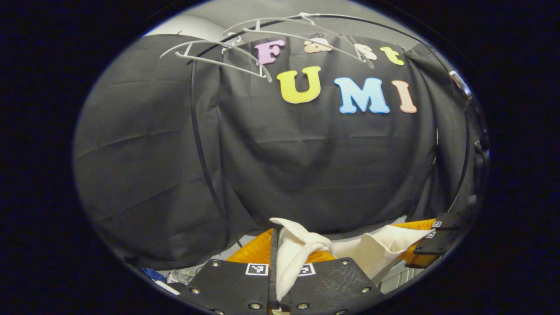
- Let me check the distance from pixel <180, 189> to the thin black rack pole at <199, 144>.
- About 0.509 m apart.
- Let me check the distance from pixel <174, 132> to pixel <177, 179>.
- About 0.333 m apart.
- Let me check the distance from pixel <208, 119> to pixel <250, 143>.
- About 0.399 m apart.
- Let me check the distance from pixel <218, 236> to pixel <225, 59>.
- About 1.823 m apart.
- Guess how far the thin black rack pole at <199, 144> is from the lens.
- 0.451 m.
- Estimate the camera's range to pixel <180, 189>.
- Maybe 0.712 m.
